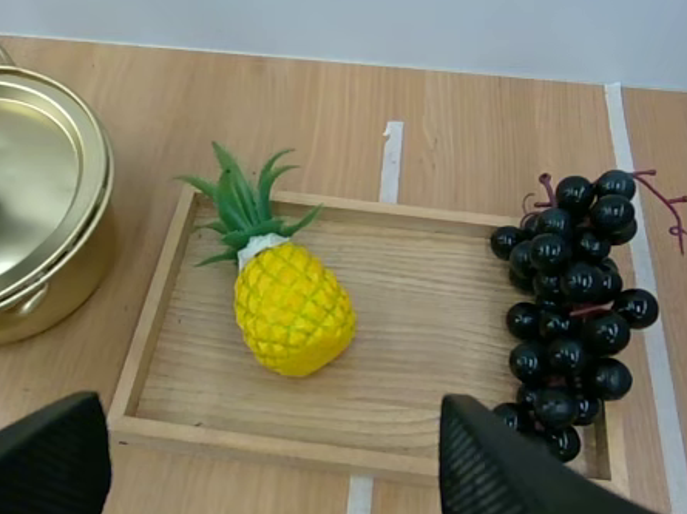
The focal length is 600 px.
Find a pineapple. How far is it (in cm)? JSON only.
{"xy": [294, 312], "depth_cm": 29.1}
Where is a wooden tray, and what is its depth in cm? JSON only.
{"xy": [423, 278], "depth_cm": 36.5}
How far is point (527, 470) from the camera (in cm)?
8.3
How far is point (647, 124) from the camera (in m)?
0.440
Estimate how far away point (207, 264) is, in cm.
37.0
